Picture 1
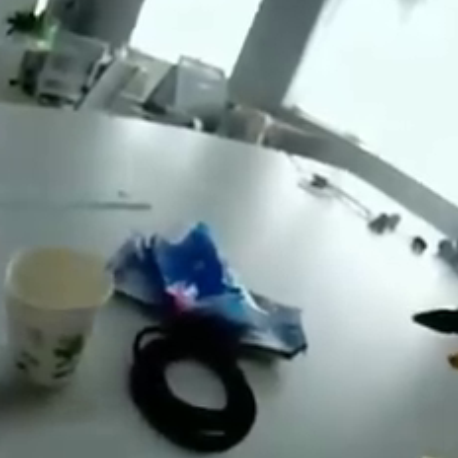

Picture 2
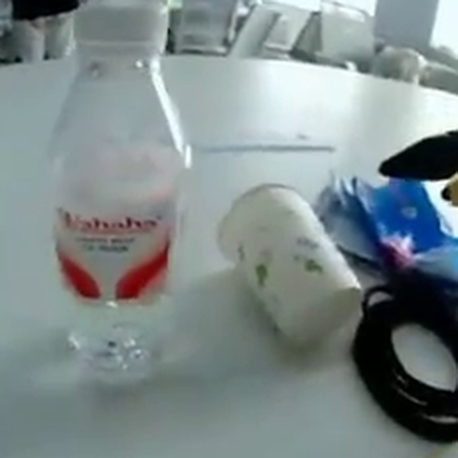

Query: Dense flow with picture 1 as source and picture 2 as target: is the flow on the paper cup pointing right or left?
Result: right
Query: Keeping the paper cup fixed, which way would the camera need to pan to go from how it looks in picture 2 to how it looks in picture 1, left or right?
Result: right
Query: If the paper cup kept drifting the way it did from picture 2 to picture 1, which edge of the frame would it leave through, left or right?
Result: left
